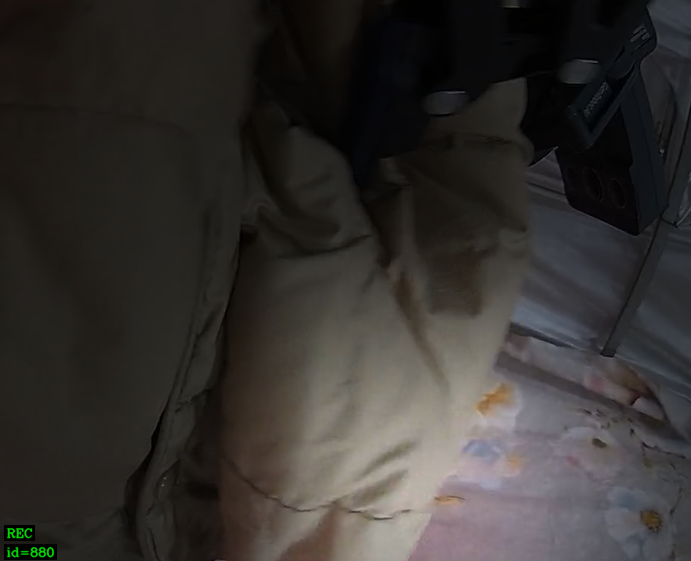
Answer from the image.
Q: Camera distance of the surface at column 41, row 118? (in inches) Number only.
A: 2.2
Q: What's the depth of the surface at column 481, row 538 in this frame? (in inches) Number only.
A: 24.1
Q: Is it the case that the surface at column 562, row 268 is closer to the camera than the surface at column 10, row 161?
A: no
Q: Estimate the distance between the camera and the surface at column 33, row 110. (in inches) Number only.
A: 2.2
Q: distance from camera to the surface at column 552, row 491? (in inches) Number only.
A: 27.3
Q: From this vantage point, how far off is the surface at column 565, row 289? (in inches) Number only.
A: 35.9
